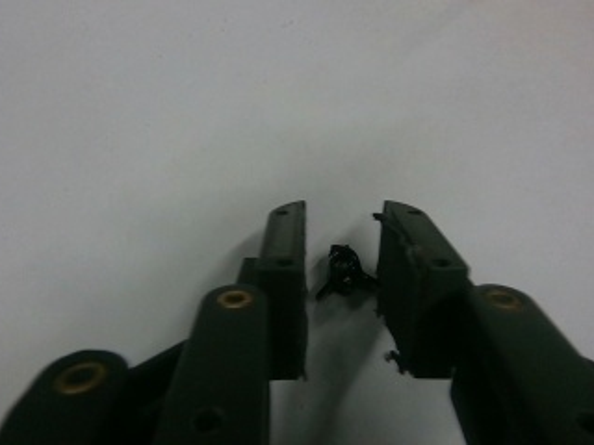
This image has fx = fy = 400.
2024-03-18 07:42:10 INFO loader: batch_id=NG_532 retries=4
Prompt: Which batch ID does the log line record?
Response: The batch ID recorded is NG_532.

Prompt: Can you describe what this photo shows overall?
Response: A dark two-jawed gripper reaches in from the bottom of the photo over a plain, pale surface. Between its jaws is a small, shiny black object with thin parts sticking out. The rest of the view is empty and slightly blurry.

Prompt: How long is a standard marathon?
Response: About 42.2 kilometres

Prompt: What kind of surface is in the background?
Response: A plain, whitish flat surface

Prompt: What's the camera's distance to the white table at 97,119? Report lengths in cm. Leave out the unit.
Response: 14.0

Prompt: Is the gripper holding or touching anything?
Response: A small black object is between its jaws, seemingly touching the right one

